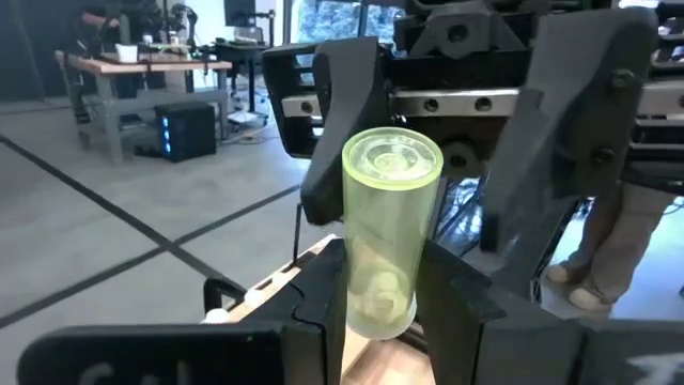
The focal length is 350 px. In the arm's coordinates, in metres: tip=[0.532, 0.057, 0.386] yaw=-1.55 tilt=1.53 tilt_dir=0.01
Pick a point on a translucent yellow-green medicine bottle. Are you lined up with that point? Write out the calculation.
Translucent yellow-green medicine bottle: at (390, 224)
Going straight down, the gripper lands at: (377, 256)
Offset right in the picture ≈ -0.002 m
Offset up in the picture ≈ -0.021 m (as if seen from straight overhead; perspective puts the point's pixel above the landing spot)
Picture right, in the arm's axes = (cos(yaw), sin(yaw)) = (cos(-1.55), sin(-1.55)) = (0.021, -1.000)
Picture up, in the arm's axes = (-sin(yaw), cos(yaw)) = (1.000, 0.021)
Move = offset right × picture right + offset up × picture up = -0.002 × (0.021, -1.000) + (-0.021) × (1.000, 0.021) = (-0.021, 0.002) m
Target = tip + move = (0.532, 0.057) + (-0.021, 0.002) = (0.511, 0.059) m
Distance to move = √((-0.021)² + 0.002²) = 0.021 m
Lined up (within 0.02 m)? 0.021 ≥ 0.02, so no
